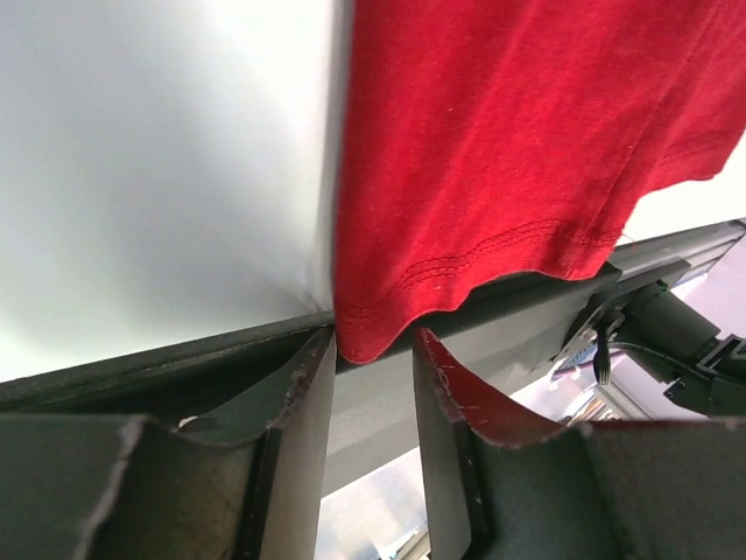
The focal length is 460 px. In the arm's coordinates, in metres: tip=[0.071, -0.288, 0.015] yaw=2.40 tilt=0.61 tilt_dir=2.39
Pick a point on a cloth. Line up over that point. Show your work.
Cloth: at (511, 127)
Spot straight below the gripper: (371, 332)
Error right in the image ~ 0.049 m
Error up in the image ~ 0.056 m
Image right, in the arm's axes = (cos(yaw), sin(yaw)) = (cos(2.40), sin(2.40)) = (-0.737, 0.675)
Image up, in the arm's axes = (-sin(yaw), cos(yaw)) = (-0.675, -0.737)
Move = error right * image right + error up * image up = 0.049 * (-0.737, 0.675) + 0.056 * (-0.675, -0.737) = (-0.074, -0.008) m
New position = tip + move = (0.071, -0.288) + (-0.074, -0.008) = (-0.003, -0.296) m
Distance to move = sqrt((-0.074)**2 + (-0.008)**2) = 0.074 m
Lined up to begin with (within 0.02 m)? 0.074 >= 0.02, so no
